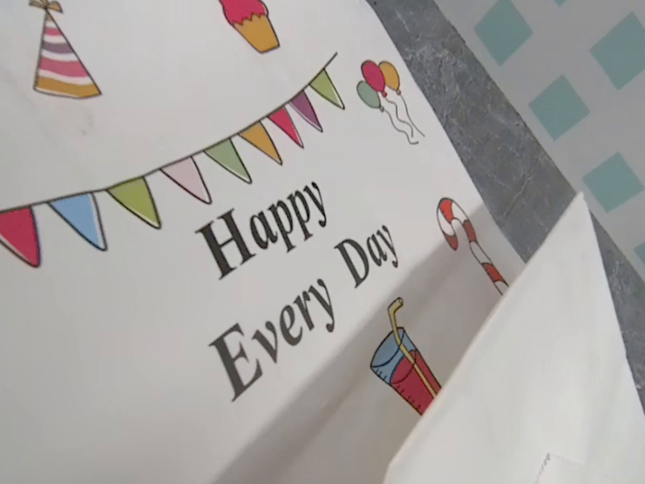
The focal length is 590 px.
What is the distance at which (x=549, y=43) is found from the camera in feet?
1.259

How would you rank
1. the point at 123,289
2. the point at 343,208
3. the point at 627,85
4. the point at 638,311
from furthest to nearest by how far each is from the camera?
the point at 627,85 > the point at 638,311 > the point at 343,208 > the point at 123,289

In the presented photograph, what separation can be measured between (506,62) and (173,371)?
33.7 centimetres

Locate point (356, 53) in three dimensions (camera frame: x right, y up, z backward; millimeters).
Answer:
(15, 71, -258)

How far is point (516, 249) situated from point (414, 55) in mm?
102

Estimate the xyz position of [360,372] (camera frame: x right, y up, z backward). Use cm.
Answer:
(1.2, -3.8, -17.6)

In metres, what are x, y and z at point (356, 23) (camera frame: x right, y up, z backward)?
(0.016, 0.086, -0.270)

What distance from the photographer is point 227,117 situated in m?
0.193

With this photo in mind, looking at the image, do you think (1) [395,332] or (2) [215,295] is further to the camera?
(1) [395,332]

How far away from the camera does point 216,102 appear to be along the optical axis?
0.635 ft

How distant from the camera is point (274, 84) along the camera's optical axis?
21.6 centimetres

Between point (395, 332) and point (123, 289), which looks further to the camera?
point (395, 332)

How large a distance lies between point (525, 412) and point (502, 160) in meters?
0.149

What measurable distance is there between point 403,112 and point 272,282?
0.119 m

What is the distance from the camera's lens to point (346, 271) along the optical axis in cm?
19.1

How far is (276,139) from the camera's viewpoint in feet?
0.660

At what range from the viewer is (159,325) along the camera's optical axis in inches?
5.66

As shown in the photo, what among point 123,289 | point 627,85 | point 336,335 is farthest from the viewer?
point 627,85

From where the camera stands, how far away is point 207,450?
0.447 ft

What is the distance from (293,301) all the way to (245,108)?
0.212 feet

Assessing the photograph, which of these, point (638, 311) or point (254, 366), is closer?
point (254, 366)

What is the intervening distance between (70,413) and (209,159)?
0.081m

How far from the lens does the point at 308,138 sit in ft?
0.695
